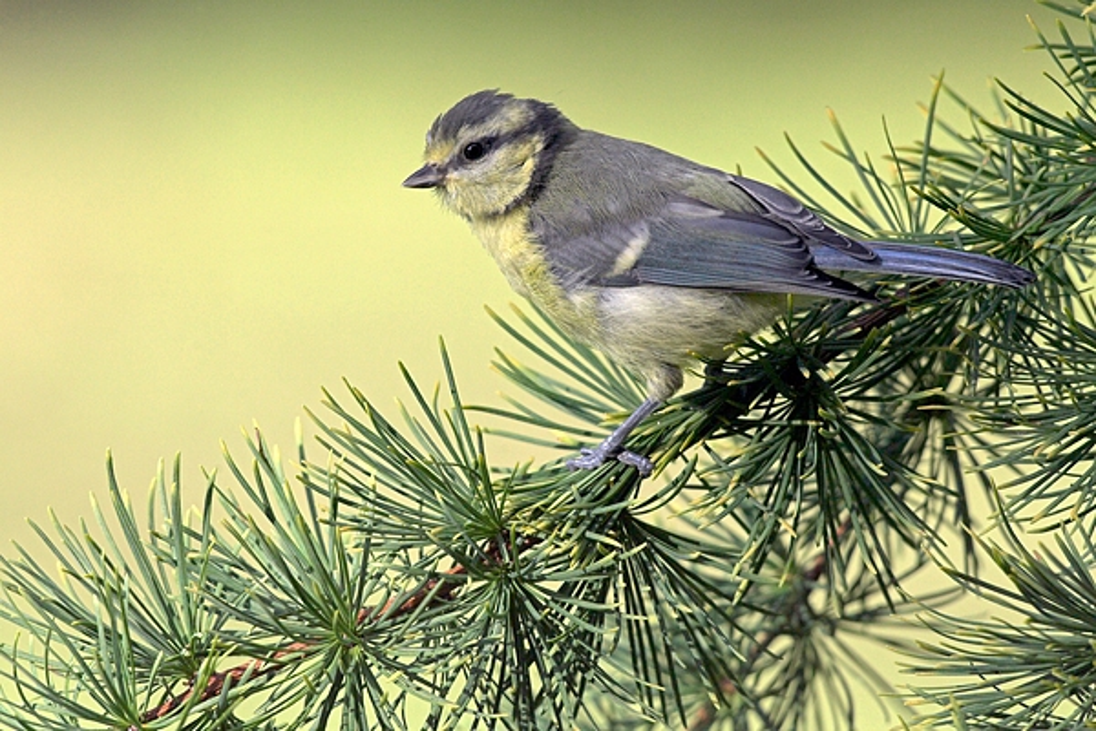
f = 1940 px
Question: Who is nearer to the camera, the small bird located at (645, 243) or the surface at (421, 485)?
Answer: Checking the small bird located at (645, 243) against the surface at (421, 485), the one with less depth is the surface at (421, 485).

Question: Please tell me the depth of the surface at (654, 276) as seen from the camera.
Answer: Seen from the camera, the surface at (654, 276) lies at a depth of 34.7 centimetres.

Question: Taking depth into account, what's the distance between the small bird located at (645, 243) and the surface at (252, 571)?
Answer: The Euclidean distance from the small bird located at (645, 243) to the surface at (252, 571) measures 11.7 centimetres.

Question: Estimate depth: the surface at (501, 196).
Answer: In this image, the depth of the surface at (501, 196) is roughly 37.1 centimetres.

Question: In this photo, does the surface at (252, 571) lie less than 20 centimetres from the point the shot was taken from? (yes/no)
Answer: no

